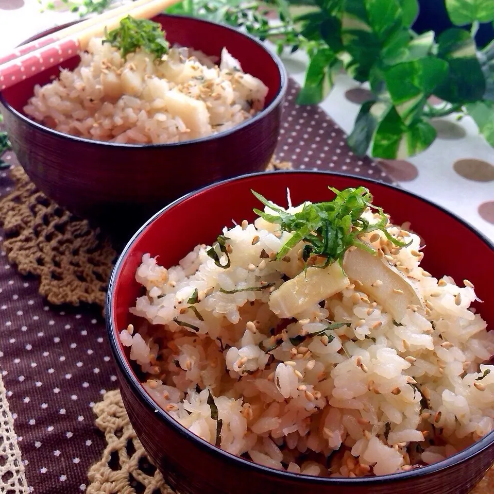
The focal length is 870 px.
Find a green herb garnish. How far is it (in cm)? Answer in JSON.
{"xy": [327, 225], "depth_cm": 26.1}
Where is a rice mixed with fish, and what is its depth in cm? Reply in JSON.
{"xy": [147, 95], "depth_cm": 33.4}
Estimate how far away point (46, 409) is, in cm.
29.5
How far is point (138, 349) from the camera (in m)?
0.26
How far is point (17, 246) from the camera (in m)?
0.34
